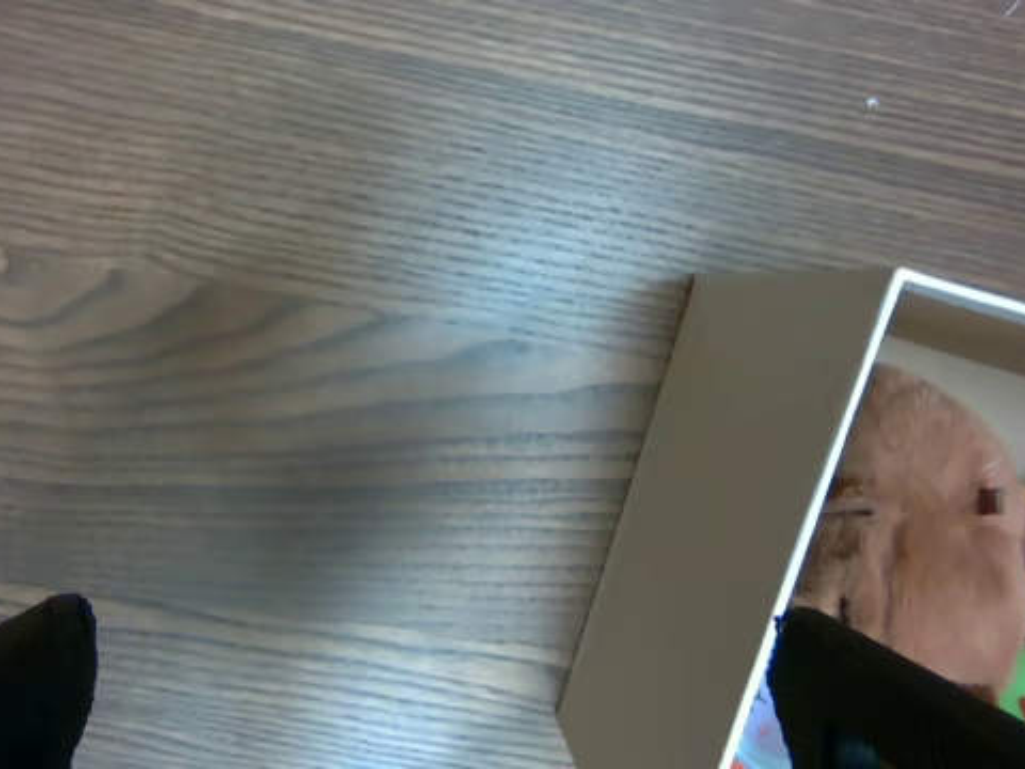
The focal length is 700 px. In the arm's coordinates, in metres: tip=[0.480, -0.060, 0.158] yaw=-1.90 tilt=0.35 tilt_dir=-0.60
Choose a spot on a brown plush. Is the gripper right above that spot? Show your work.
Brown plush: pixel (917, 524)
Spot straight below the gripper: (393, 423)
Gap right in the picture ≈ 0.127 m
Gap up in the picture ≈ -0.009 m
Picture right, in the arm's axes = (cos(yaw), sin(yaw)) = (cos(-1.90), sin(-1.90)) = (-0.323, -0.946)
Picture up, in the arm's axes = (-sin(yaw), cos(yaw)) = (0.946, -0.323)
Move = gap right × picture right + gap up × picture up = 0.127 × (-0.323, -0.946) + (-0.009) × (0.946, -0.323) = (-0.050, -0.117) m
Goal = tip + move = (0.480, -0.060) + (-0.050, -0.117) = (0.430, -0.177) m
Distance to move = √((-0.050)² + (-0.117)²) = 0.127 m
Lined up (within 0.02 m)? 0.127 ≥ 0.02, so no
